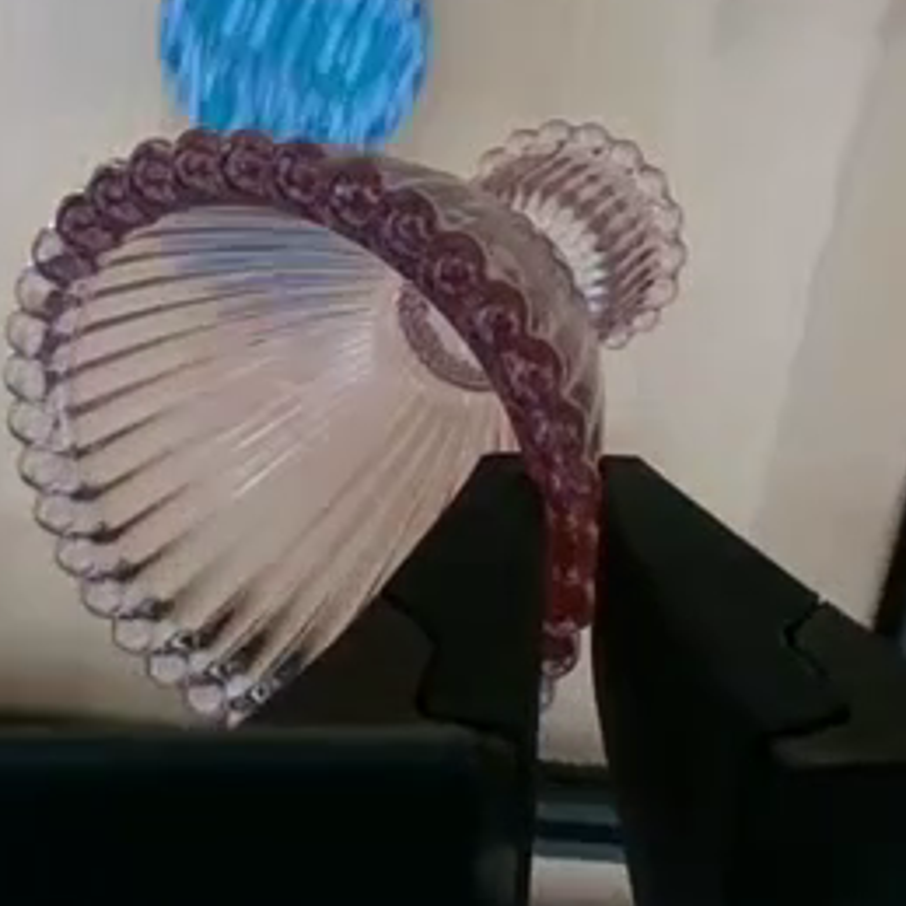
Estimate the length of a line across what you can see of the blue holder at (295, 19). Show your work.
True size ≈ 6.0 cm
Edges: (162, 17), (428, 17)
Size in pixels = 428 - 162 = 266 px
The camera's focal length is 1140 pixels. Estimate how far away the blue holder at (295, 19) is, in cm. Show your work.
Depth = focal length × true size / size in pixels = 1140 × 6.0 / 266 = 25.7 cm
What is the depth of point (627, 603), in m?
0.082
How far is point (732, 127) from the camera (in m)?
0.320
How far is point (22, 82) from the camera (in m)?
0.287
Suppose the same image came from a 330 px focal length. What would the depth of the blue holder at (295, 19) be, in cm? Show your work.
Depth = focal length × true size / size in pixels = 330 × 6.0 / 266 = 7.4 cm
